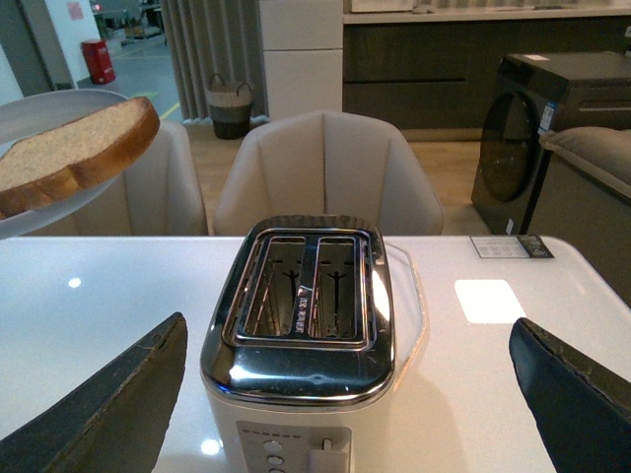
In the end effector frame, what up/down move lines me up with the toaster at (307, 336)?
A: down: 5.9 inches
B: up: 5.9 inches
A
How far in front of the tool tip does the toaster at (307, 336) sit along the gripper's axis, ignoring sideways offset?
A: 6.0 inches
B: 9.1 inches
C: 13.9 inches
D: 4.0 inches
A
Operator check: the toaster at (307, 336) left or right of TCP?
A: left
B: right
A
